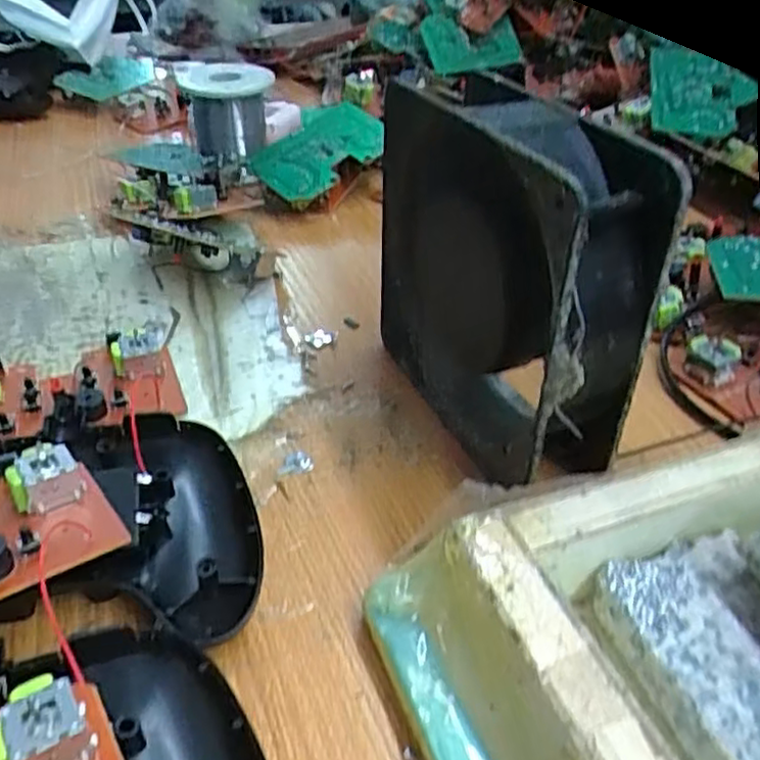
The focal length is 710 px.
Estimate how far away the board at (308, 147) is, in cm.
45.2
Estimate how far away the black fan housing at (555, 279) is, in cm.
26.1
